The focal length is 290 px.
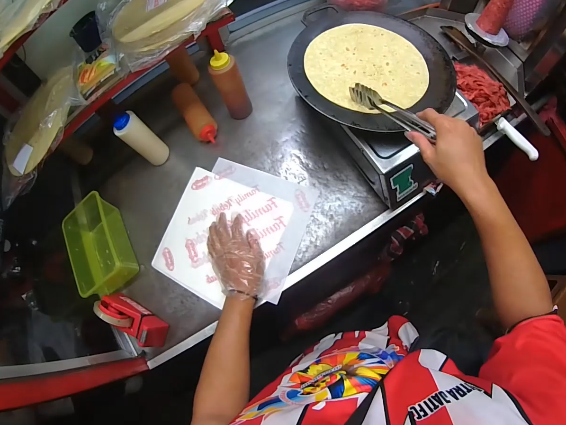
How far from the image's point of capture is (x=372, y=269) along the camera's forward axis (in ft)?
3.272

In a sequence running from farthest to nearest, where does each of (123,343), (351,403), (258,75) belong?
(258,75), (123,343), (351,403)

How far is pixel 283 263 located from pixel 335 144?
0.931 ft

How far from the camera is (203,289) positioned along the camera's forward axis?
591 mm

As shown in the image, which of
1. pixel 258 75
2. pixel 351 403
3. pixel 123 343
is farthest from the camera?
pixel 258 75

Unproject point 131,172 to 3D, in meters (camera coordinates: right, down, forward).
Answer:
(-0.420, -0.105, 0.718)

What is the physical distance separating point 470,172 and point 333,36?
411mm

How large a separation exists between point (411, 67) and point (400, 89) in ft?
0.241

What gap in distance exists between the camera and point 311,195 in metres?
0.612

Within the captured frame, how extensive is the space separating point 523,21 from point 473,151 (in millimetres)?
616

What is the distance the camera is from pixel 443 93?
46.0 cm

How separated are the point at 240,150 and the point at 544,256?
51.00 inches

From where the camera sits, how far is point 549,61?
0.443 meters

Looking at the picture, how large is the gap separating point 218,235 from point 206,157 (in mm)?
212

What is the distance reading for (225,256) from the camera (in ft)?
1.797

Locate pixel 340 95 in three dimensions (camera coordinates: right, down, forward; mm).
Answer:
(97, -210, 485)

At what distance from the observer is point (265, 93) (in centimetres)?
71.7

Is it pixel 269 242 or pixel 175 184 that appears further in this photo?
pixel 175 184

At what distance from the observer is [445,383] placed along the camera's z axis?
0.228m

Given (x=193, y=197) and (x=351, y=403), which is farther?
(x=193, y=197)

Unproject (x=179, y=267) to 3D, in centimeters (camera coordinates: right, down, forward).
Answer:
(-23.4, 12.1, 61.3)

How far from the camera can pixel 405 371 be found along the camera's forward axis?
10.97 inches

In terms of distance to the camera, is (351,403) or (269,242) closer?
(351,403)
